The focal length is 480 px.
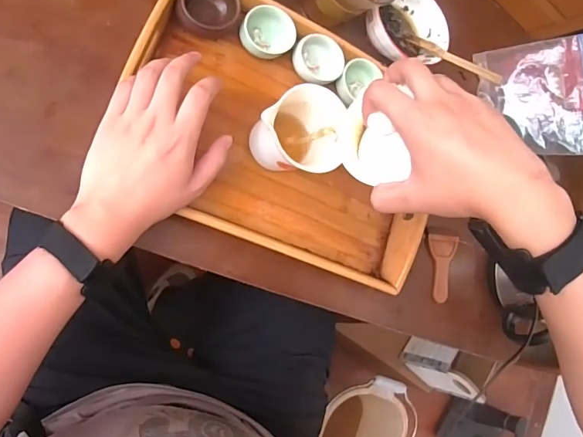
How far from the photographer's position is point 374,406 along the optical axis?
111.4 centimetres

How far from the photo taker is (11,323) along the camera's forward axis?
28.9 cm

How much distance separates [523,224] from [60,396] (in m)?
0.462

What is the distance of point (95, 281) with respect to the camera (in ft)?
1.675

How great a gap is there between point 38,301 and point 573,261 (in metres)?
0.358

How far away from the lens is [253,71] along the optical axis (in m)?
0.490

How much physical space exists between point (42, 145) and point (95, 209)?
11.1cm

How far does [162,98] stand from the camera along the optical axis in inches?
14.37

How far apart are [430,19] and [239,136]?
0.307m

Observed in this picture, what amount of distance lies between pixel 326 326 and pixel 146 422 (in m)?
0.358

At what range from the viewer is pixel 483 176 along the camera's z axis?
0.285 metres

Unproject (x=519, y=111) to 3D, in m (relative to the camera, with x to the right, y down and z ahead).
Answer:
(0.334, -0.169, 0.638)

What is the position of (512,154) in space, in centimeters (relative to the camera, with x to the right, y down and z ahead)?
(14.2, -4.6, 28.5)

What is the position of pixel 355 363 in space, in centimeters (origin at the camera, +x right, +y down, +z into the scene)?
(19.5, 43.1, 137.8)

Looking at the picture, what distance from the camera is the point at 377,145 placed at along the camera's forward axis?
0.386 m

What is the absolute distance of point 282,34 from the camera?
50.0 centimetres

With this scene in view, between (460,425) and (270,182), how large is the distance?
1416 mm

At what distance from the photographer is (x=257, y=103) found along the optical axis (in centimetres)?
48.6
